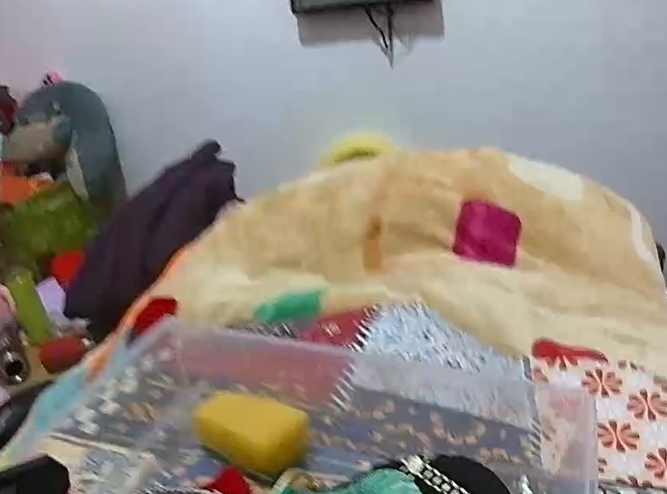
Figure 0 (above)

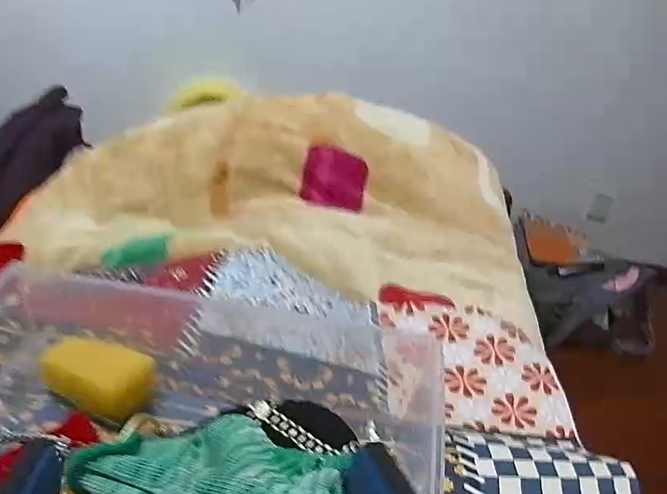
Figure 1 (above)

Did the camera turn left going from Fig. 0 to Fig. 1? No.
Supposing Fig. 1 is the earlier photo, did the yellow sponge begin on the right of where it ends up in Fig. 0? No.
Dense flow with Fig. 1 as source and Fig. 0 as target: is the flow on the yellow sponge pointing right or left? Right.
